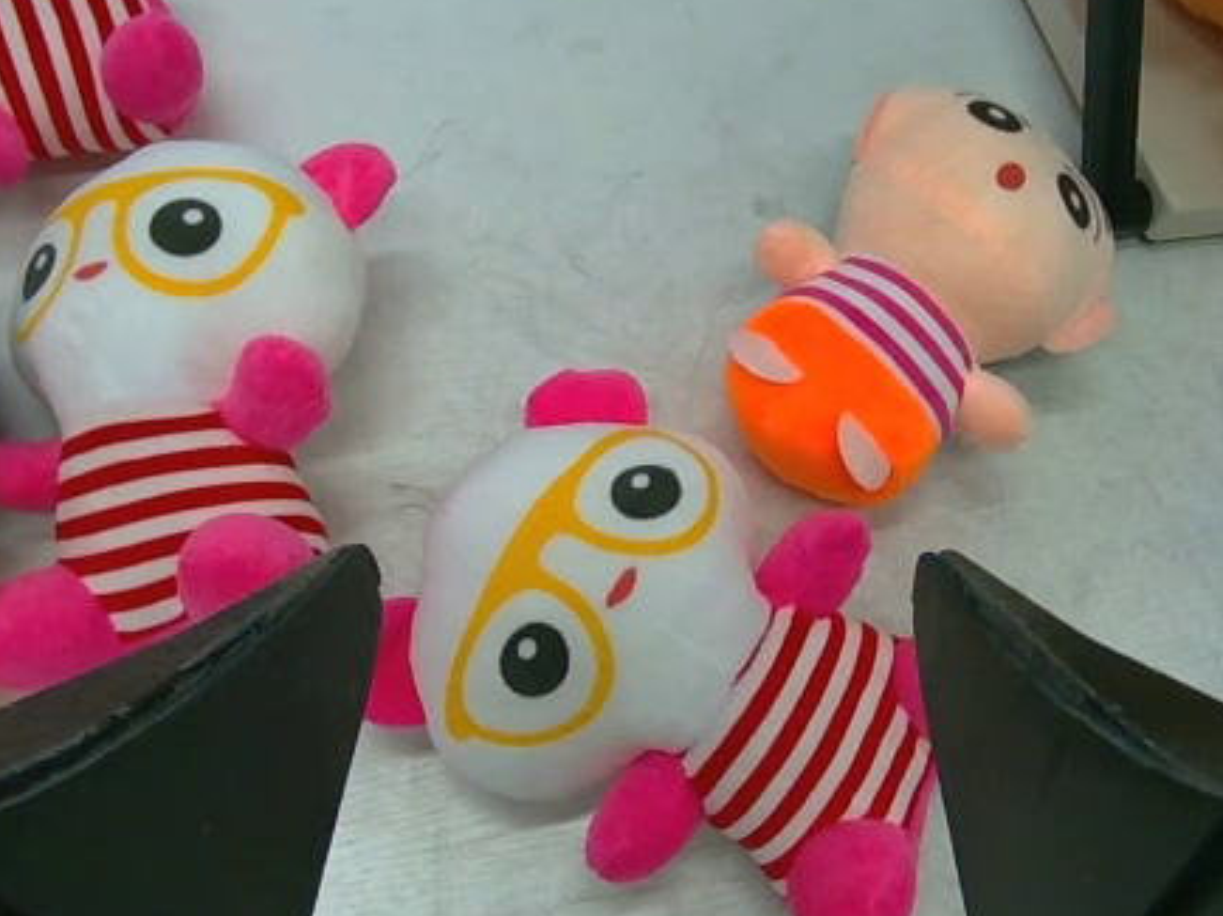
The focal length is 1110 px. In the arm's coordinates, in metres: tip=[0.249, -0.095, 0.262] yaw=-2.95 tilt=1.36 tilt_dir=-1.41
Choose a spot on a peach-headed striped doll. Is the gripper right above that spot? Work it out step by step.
Peach-headed striped doll: pixel (970, 255)
Going straight down, the gripper lands at: (572, 830)
Gap right in the picture ≈ 0.124 m
Gap up in the picture ≈ 0.184 m
Picture right, in the arm's axes = (cos(yaw), sin(yaw)) = (cos(-2.95), sin(-2.95)) = (-0.982, -0.190)
Picture up, in the arm's axes = (-sin(yaw), cos(yaw)) = (0.190, -0.982)
Move = gap right × picture right + gap up × picture up = 0.124 × (-0.982, -0.190) + 0.184 × (0.190, -0.982) = (-0.087, -0.204) m
Goal = tip + move = (0.249, -0.095) + (-0.087, -0.204) = (0.162, -0.299) m
Length of the move = √((-0.087)² + (-0.204)²) = 0.222 m
Lined up (within 0.02 m)? 0.222 ≥ 0.02, so no
